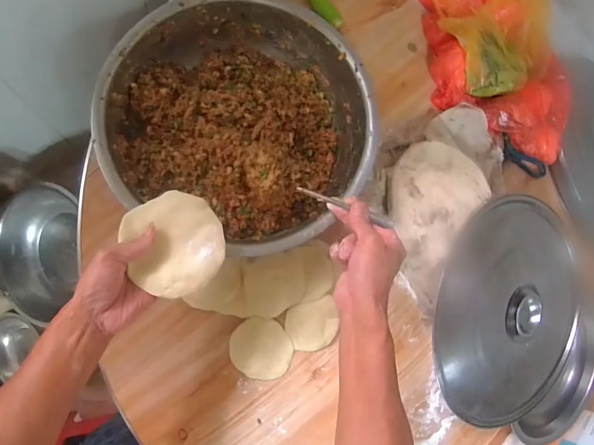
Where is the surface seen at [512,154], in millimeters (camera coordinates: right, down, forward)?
(429, -124, 705)

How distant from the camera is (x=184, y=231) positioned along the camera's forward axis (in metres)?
0.429

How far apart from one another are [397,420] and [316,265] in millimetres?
267

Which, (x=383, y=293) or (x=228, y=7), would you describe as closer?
(x=383, y=293)

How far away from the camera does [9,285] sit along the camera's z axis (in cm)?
83.6

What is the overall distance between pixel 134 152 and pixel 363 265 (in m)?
0.343

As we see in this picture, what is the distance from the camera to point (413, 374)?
0.624 metres

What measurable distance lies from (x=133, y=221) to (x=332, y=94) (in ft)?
1.192

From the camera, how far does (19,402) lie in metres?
0.290

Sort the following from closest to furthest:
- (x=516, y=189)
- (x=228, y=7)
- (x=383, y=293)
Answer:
(x=383, y=293)
(x=228, y=7)
(x=516, y=189)

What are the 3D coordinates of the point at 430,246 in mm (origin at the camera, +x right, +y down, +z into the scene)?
(197, 35, 570)

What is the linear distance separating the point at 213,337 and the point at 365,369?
0.255 meters

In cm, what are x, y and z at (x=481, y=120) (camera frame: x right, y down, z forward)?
(36.6, -18.7, 71.0)

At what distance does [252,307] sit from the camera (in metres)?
0.568

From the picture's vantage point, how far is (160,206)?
1.407 feet

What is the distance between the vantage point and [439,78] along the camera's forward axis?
26.41 inches

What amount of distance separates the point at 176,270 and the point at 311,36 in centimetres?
39.3

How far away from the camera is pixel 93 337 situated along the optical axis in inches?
14.04

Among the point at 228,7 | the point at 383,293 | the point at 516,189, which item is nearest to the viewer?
the point at 383,293

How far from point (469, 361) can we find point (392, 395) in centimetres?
22.7

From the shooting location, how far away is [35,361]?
1.068ft
